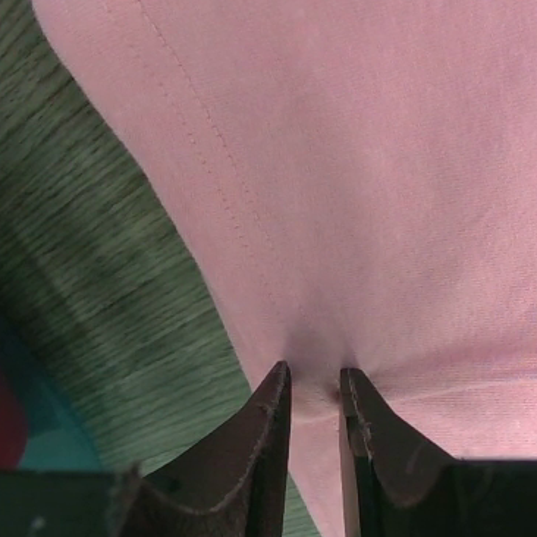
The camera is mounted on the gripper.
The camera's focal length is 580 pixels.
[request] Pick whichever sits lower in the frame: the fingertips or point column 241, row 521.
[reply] Point column 241, row 521
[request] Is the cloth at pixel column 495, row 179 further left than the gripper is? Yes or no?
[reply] No
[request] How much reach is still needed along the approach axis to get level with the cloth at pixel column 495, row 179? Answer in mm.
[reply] 17 millimetres
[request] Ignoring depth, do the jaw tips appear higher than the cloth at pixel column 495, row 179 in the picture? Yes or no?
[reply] No
